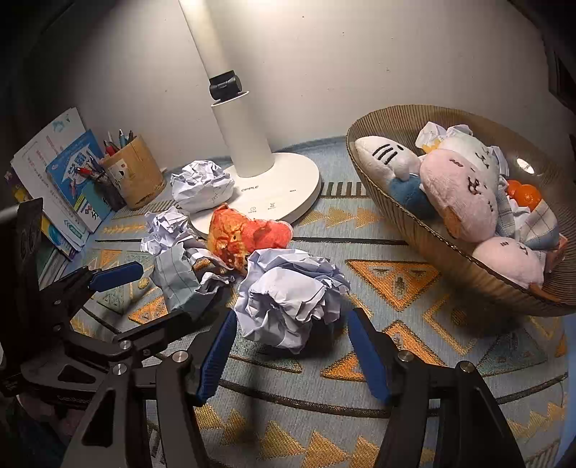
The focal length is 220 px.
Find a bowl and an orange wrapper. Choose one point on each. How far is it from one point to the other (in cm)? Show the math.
Bowl: at (400, 124), depth: about 19.9 cm
Orange wrapper: at (234, 236), depth: about 16.6 cm
Offset in the image plane: about 21.6 cm
Depth offset = 19.9 - 16.6 = 3.3 cm
Total distance = sqrt(offset in the image plane^2 + depth offset^2) = sqrt(21.6^2 + 3.3^2) = 21.9 cm
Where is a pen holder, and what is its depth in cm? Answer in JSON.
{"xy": [133, 169], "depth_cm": 29.0}
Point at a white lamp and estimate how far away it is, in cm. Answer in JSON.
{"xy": [279, 185], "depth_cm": 22.8}
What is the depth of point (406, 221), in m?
0.095
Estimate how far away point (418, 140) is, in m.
0.194
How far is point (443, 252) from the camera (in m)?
0.081
